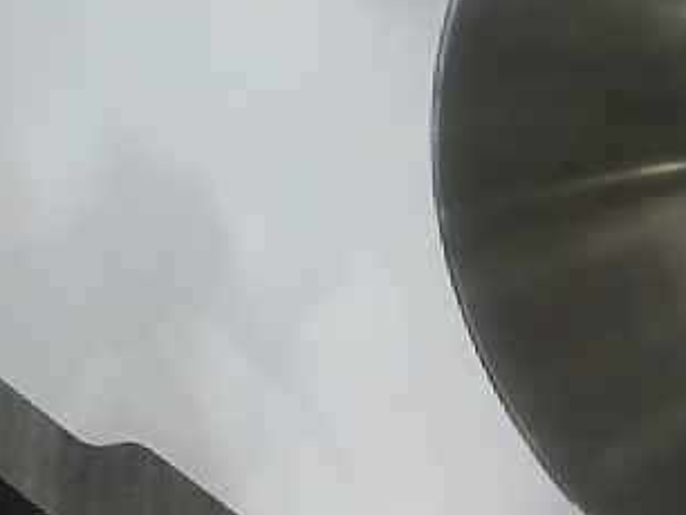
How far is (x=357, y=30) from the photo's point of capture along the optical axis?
359 mm

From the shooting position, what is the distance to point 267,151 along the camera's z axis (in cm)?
39.6

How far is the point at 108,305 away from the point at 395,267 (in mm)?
154

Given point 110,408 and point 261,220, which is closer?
point 261,220

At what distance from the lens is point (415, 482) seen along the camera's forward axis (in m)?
0.38

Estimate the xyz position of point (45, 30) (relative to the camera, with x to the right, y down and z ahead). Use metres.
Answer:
(-0.123, -0.094, 0.473)

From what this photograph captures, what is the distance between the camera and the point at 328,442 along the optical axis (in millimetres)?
397

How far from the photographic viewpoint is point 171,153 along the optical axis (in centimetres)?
43.1

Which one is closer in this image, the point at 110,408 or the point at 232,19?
the point at 232,19

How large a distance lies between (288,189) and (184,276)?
6.8cm

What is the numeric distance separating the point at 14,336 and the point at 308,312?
18.6 centimetres

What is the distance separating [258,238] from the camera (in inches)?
16.00

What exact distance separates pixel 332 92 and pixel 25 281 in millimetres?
204

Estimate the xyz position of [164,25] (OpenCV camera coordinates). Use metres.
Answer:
(-0.066, -0.086, 0.421)

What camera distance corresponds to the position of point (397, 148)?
14.07 inches

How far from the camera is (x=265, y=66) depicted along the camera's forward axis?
38.9 centimetres

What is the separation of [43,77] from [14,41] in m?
0.03

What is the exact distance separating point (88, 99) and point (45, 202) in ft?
0.19

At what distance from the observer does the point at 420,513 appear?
14.82 inches

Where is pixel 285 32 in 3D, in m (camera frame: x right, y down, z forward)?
(-0.019, -0.075, 0.380)

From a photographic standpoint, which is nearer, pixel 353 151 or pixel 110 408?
pixel 353 151
